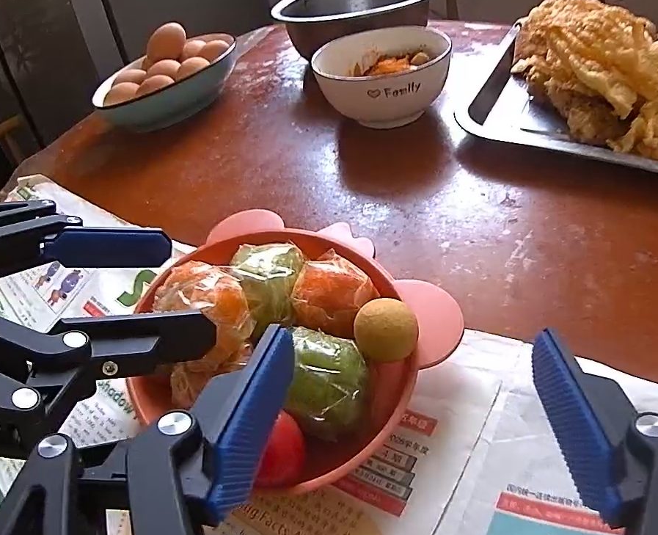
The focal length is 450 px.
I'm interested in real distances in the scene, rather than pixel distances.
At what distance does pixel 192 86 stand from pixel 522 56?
329mm

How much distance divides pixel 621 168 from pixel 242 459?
29.9 cm

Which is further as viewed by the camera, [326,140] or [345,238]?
[326,140]

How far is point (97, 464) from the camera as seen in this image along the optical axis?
77mm

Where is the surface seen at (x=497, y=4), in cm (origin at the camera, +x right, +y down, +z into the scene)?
(40.1, -65.8, 92.6)

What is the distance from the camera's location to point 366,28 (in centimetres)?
37.9

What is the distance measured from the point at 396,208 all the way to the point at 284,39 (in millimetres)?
424

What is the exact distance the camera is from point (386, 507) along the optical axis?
0.164 metres

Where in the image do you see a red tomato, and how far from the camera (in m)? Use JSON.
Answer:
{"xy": [280, 449], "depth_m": 0.152}

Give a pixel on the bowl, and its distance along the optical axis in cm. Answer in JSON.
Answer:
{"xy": [391, 393], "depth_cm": 17.4}

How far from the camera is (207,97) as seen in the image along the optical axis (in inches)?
17.79

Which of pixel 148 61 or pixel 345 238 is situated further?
pixel 148 61

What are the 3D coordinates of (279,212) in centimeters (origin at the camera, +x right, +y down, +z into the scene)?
(-3.5, -3.7, 30.8)

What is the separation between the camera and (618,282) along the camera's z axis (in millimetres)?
203

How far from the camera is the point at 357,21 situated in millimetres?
374

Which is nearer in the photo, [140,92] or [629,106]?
[629,106]

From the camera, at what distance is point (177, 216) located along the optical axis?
33.3cm

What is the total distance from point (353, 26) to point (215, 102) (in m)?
0.181

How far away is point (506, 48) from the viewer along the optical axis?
377mm
